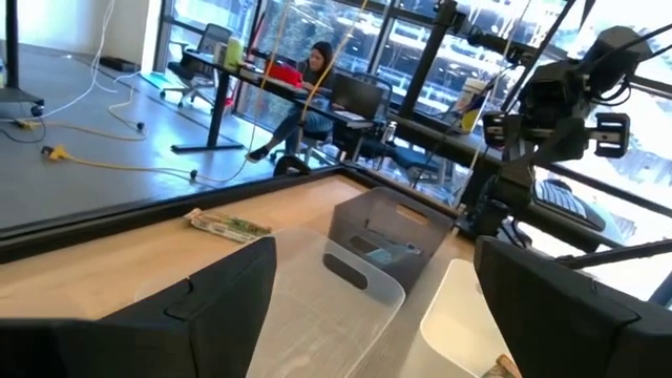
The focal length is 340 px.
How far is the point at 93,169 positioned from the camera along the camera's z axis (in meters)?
2.090

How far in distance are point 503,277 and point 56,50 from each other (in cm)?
523.8

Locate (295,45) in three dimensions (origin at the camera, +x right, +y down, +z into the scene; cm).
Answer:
(-47.2, -158.9, 367.6)

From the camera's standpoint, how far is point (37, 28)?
3.595 meters

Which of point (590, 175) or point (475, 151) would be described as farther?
point (590, 175)

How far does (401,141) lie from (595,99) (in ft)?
2.450

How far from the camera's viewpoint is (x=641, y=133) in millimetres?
2953

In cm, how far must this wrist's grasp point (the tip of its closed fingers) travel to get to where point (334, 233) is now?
35.3

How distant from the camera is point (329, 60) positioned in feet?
9.248

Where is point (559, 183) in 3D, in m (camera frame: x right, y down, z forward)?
(0.923, -0.037, 1.414)

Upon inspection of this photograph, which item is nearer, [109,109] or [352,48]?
[109,109]

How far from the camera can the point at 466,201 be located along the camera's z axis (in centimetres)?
93.0

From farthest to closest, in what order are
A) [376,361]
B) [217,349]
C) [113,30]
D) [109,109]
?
[113,30]
[109,109]
[376,361]
[217,349]

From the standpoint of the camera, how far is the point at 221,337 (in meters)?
0.069

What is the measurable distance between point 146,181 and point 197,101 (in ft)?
7.181

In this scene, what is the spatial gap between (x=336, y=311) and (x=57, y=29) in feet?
16.294

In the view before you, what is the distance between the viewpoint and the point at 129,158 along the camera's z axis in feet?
7.819

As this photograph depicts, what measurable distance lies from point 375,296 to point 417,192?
1.647ft

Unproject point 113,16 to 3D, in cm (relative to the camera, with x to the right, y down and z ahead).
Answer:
(-270.2, -211.0, 403.1)

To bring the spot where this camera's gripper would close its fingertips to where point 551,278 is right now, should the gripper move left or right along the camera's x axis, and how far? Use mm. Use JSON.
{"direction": "right", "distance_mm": 36}

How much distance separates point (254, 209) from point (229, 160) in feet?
8.479

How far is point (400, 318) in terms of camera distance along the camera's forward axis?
0.413 meters

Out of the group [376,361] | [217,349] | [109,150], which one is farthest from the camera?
[109,150]

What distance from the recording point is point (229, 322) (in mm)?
72

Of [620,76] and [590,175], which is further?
[590,175]

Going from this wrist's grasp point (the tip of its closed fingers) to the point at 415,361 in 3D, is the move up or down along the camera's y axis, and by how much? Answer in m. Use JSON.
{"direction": "down", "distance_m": 0.120}

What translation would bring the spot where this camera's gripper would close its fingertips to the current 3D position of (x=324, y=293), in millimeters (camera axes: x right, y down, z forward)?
(-27, 103, 299)
